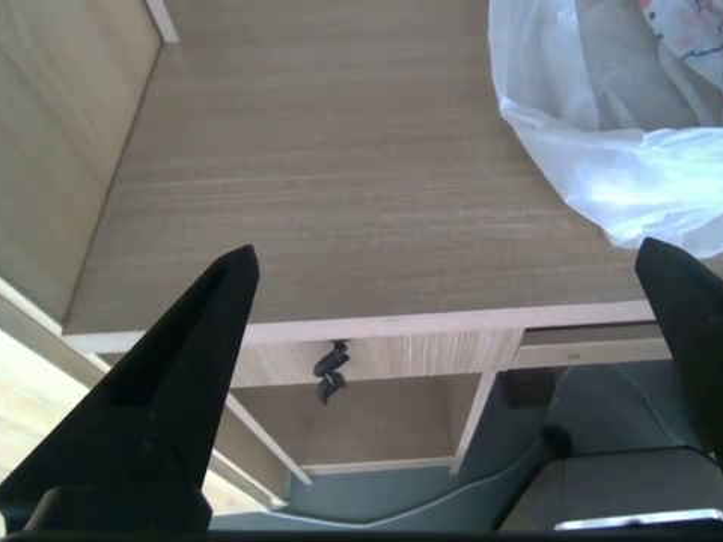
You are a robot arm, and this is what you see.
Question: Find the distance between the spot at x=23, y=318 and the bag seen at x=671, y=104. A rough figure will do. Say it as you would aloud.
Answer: Forty-seven centimetres

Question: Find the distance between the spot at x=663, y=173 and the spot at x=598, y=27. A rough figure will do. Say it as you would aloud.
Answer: Twenty-four centimetres

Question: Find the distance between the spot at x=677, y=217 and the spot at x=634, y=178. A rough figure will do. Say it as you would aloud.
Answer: Four centimetres

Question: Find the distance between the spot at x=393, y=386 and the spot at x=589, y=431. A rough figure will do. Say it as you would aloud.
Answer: Thirty-seven centimetres

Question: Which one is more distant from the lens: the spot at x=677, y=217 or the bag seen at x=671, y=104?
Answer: The bag seen at x=671, y=104

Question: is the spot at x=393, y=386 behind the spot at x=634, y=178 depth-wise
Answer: Yes

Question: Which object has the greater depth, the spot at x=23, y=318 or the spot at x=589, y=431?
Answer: The spot at x=589, y=431

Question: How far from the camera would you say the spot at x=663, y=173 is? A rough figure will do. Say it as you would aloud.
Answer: Twenty-seven centimetres

